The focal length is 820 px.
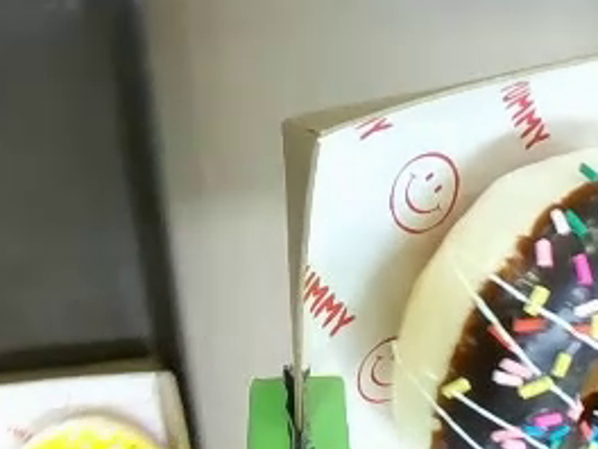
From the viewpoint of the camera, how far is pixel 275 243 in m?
0.422

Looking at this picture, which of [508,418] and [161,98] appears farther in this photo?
[161,98]

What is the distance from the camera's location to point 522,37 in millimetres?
401

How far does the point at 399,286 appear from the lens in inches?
6.57

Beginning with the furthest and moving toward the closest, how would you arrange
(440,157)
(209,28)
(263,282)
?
(263,282), (209,28), (440,157)

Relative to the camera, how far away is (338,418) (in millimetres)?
128

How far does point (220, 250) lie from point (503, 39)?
0.589 feet

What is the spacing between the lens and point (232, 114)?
1.280ft

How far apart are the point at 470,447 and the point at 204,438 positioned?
0.318m

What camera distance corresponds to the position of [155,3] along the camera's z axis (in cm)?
36.2

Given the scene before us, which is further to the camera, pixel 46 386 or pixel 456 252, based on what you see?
pixel 46 386

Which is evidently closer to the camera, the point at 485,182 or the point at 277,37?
the point at 485,182

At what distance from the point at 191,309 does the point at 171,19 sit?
5.98 inches

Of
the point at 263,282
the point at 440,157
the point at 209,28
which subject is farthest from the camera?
the point at 263,282

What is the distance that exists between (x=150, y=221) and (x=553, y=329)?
268 mm

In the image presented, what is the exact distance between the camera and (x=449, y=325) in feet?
0.522

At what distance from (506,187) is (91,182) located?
0.265 m

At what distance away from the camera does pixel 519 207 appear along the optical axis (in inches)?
6.24

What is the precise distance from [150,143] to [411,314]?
9.27 inches

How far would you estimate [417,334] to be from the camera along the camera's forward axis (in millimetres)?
166

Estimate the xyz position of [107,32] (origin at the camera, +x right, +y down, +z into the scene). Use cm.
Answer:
(-8.7, -8.6, 36.0)

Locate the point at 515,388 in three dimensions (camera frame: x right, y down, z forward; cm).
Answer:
(4.4, 3.4, 16.1)

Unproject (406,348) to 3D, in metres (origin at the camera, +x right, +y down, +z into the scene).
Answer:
(0.022, 0.026, 0.169)
